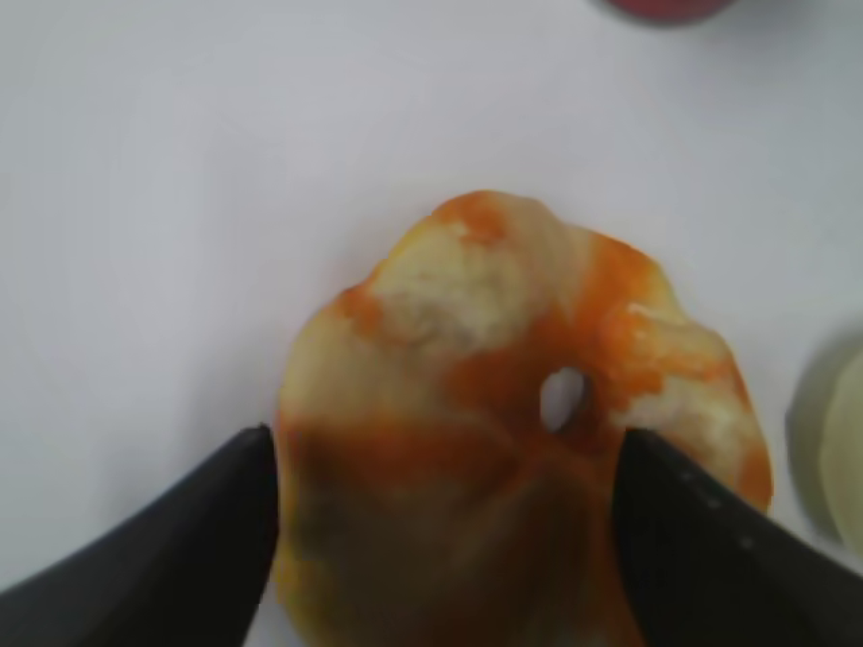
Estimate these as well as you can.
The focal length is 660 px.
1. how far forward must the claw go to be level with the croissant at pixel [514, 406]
The croissant at pixel [514, 406]: 0.3 in.
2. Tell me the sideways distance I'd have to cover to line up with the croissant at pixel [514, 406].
I'd say 0.5 in right.
